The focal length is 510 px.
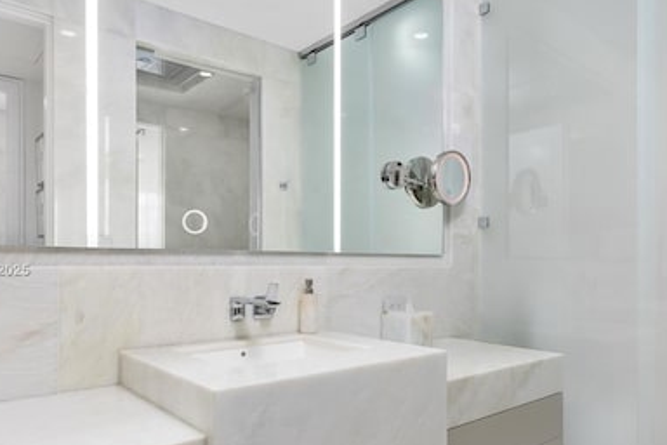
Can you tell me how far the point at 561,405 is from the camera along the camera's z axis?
5.80ft

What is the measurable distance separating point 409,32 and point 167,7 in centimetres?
103

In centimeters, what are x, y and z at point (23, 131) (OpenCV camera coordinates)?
(-73, -21, 128)

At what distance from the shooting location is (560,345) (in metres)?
1.98

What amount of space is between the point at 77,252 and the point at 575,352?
5.79ft

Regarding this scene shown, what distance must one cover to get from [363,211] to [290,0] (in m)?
0.77

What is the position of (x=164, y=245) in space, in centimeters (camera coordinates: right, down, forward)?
(-47, 7, 145)

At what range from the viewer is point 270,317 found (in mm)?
1622

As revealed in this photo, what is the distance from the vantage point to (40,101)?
1.31m

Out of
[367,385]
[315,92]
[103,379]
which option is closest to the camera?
[367,385]

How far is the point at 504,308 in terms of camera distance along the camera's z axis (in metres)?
2.18

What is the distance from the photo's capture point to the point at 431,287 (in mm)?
2110

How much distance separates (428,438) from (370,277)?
77 centimetres

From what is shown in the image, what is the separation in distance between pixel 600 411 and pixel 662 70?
1.26m

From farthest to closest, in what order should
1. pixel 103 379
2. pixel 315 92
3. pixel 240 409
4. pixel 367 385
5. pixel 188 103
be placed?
pixel 315 92 → pixel 188 103 → pixel 103 379 → pixel 367 385 → pixel 240 409

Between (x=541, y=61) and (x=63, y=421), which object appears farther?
(x=541, y=61)

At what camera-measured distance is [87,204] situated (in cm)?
134

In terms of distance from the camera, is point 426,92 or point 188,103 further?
point 426,92

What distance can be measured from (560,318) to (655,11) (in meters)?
1.16

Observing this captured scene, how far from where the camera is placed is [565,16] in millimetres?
2063

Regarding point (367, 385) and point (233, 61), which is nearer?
point (367, 385)

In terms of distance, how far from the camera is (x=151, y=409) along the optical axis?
43.2 inches

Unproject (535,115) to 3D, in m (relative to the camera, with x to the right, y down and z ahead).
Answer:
(0.85, -0.44, 2.13)
